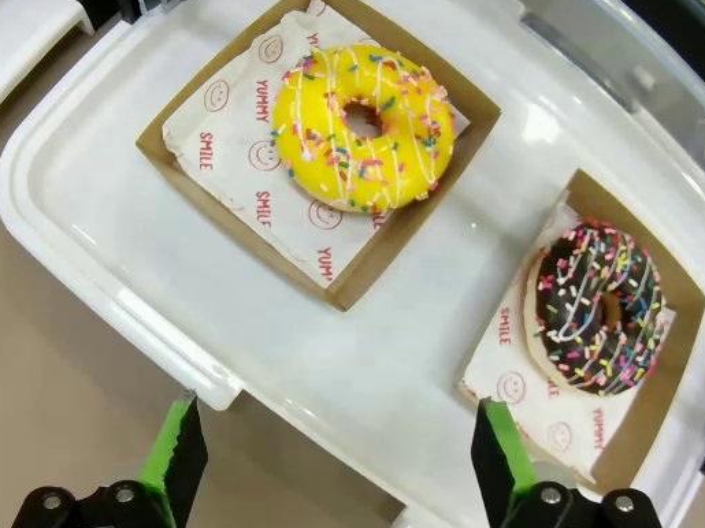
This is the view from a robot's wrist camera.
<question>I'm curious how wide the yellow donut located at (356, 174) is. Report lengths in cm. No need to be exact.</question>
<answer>approximately 9 cm</answer>
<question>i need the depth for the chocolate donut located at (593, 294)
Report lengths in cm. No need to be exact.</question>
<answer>approximately 22 cm</answer>
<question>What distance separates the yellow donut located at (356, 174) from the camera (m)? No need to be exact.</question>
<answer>approximately 0.23 m</answer>
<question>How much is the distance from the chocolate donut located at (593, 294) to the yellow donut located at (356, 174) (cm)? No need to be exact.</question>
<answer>approximately 14 cm</answer>
